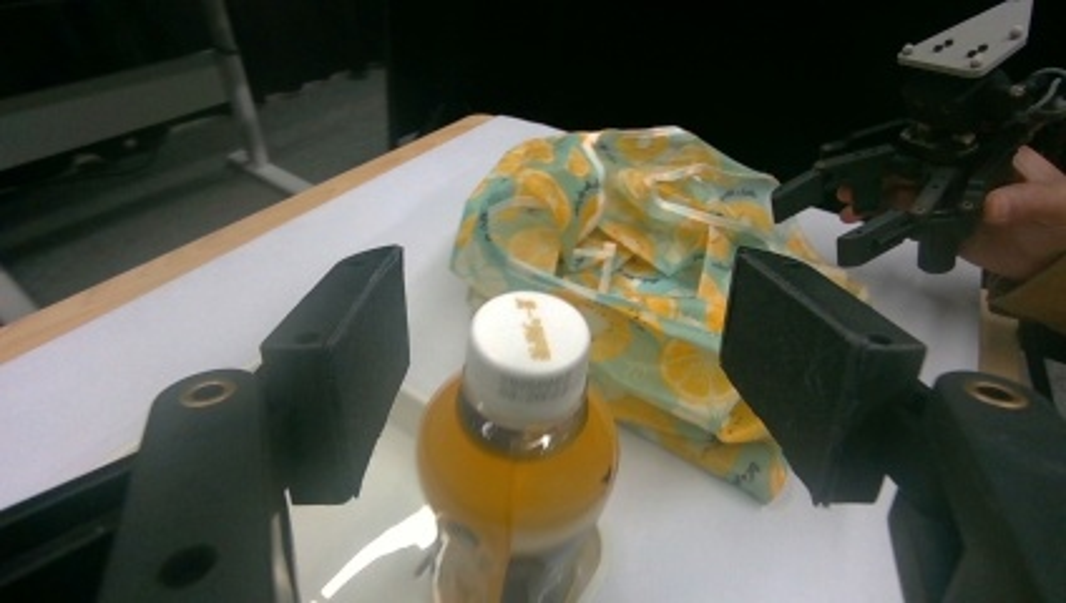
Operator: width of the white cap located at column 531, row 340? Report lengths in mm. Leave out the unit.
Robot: 28
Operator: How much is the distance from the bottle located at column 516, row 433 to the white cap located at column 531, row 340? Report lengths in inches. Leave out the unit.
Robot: 1.0
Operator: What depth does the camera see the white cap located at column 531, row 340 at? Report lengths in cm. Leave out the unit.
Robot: 12.9
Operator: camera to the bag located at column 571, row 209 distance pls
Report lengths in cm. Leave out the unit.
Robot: 34.6
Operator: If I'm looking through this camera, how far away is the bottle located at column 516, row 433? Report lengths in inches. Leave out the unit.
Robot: 5.3
